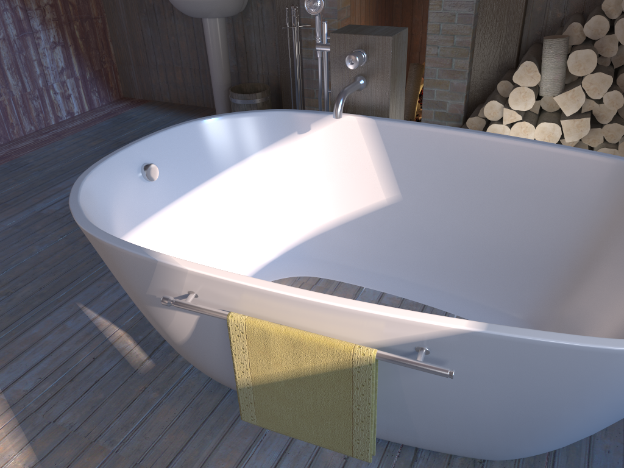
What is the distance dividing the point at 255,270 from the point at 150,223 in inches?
20.9

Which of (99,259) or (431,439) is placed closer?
(431,439)

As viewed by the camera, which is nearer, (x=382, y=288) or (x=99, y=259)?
(x=382, y=288)

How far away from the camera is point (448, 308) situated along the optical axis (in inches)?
84.0

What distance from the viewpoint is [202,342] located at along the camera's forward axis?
5.03 ft

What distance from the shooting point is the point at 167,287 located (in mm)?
1403

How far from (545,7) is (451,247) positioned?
71.8 inches

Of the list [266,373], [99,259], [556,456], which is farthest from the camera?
[99,259]

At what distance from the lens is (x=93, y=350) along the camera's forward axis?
2.02 meters

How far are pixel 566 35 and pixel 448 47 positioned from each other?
68 centimetres

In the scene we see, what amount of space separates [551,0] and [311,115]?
1778mm

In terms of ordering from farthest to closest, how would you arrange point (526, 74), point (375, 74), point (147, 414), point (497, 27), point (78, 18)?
1. point (78, 18)
2. point (497, 27)
3. point (526, 74)
4. point (375, 74)
5. point (147, 414)

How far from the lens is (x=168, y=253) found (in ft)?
6.83

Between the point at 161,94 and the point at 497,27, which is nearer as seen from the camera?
the point at 497,27

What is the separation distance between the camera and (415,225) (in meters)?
2.19

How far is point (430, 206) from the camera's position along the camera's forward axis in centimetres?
214

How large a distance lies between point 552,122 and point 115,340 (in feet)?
7.94

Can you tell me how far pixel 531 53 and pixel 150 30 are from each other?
2.98 metres

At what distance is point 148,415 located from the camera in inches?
68.6

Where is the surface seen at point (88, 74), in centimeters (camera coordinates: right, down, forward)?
(-187, -133, 451)

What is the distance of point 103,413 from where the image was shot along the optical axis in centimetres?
176

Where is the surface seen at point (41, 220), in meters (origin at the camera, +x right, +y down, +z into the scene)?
(-1.46, -0.07, 2.92)

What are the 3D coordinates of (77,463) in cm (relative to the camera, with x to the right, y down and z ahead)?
(-69, 68, 160)
